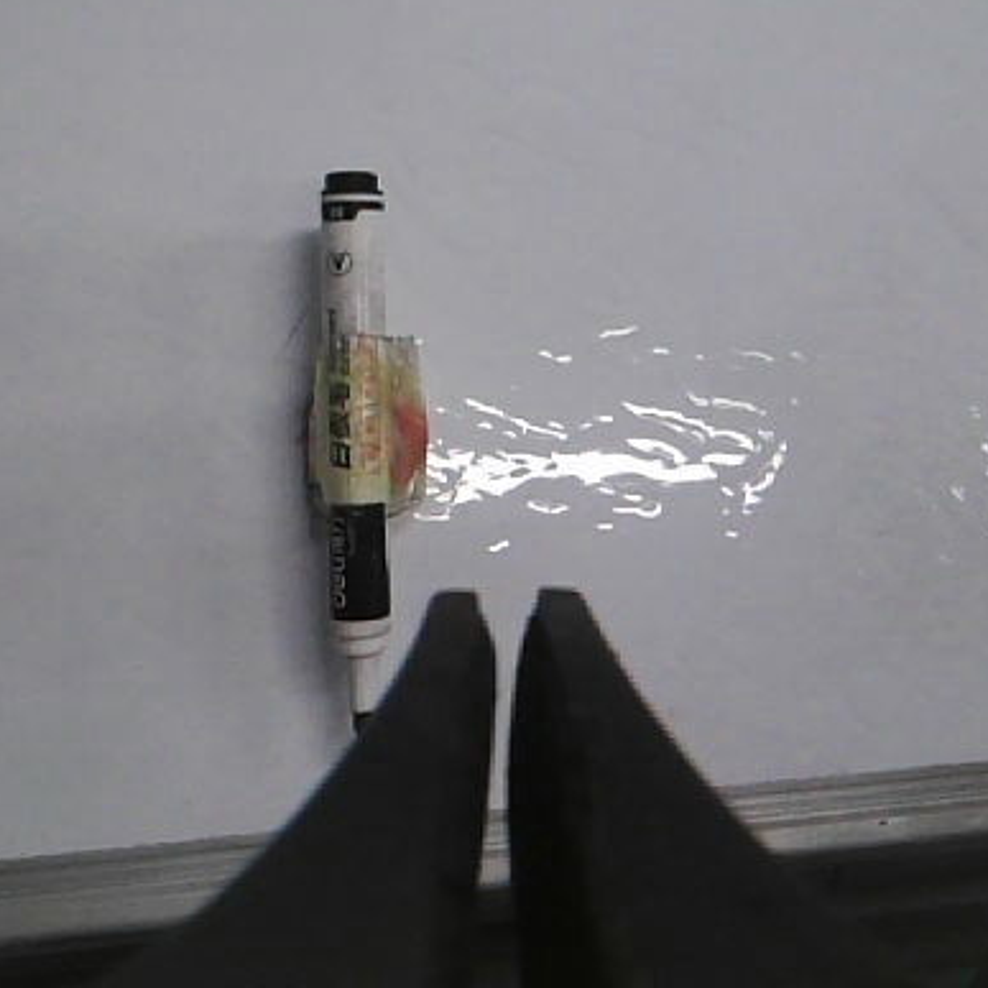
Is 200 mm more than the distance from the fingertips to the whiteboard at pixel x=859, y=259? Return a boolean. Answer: false
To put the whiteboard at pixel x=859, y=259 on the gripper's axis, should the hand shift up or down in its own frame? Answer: Go down.
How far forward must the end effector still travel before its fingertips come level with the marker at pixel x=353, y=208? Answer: Looks like 18.9 cm.
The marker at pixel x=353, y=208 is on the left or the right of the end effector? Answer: Left, I think.
